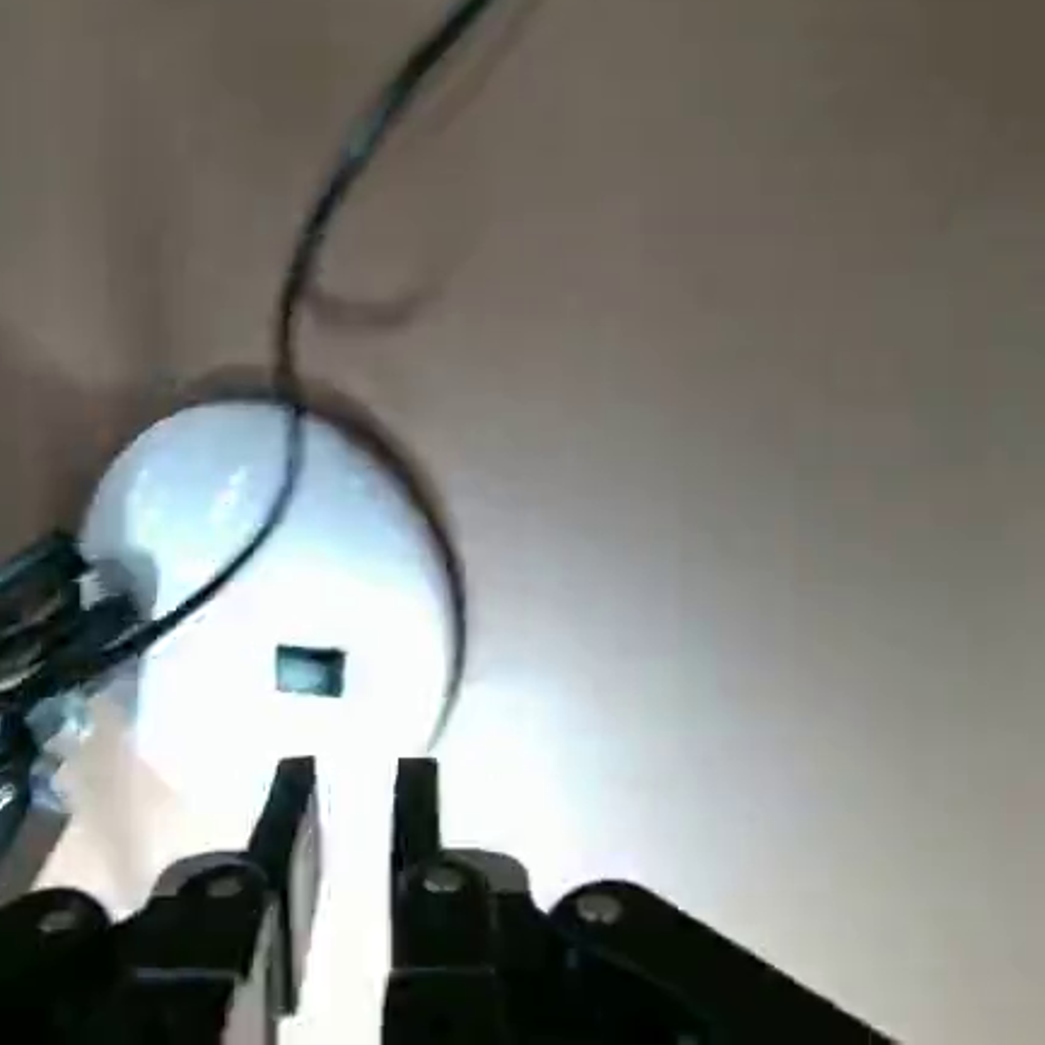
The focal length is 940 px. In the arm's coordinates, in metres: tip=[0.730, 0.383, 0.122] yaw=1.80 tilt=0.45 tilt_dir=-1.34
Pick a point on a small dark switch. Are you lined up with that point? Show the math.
Small dark switch: pixel (307, 669)
Where the gripper would land: (564, 621)
Gap right in the picture ~ -0.077 m
Gap up in the picture ~ -0.021 m
Picture right, in the arm's axes = (cos(yaw), sin(yaw)) = (cos(1.80), sin(1.80)) = (-0.227, 0.974)
Picture up, in the arm's axes = (-sin(yaw), cos(yaw)) = (-0.974, -0.227)
Move = gap right * picture right + gap up * picture up = -0.077 * (-0.227, 0.974) + (-0.021) * (-0.974, -0.227) = (0.038, -0.070) m
Goal = tip + move = (0.730, 0.383) + (0.038, -0.070) = (0.768, 0.313) m
Distance to move = sqrt(0.038**2 + (-0.070)**2) = 0.080 m
Lined up (within 0.02 m)? 0.080 >= 0.02, so no
